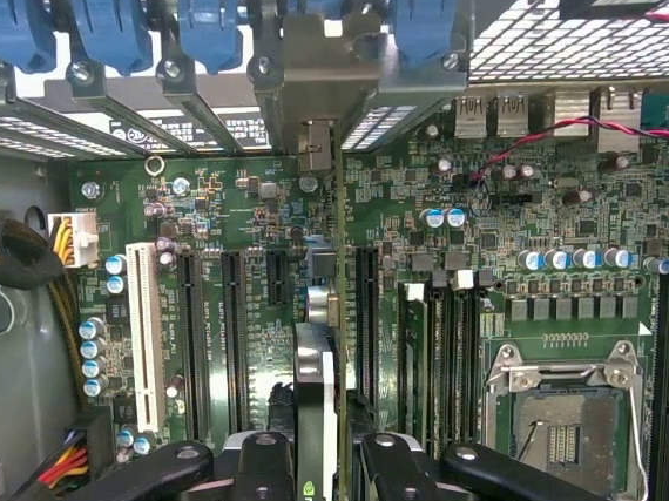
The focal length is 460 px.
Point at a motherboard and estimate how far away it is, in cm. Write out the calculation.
Pixel: (500, 302)
Edge pixels: (80, 303), (655, 324)
Size in pixels = √((655 - 80)² + (324 - 303)²) = 575 px
Real size ≈ 27.3 cm
Depth = focal length · real size / size in pixels = 460 · 27.3 / 575 = 21.8 cm
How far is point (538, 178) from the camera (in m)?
0.211
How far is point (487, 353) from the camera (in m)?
0.218
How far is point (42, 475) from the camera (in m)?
0.179
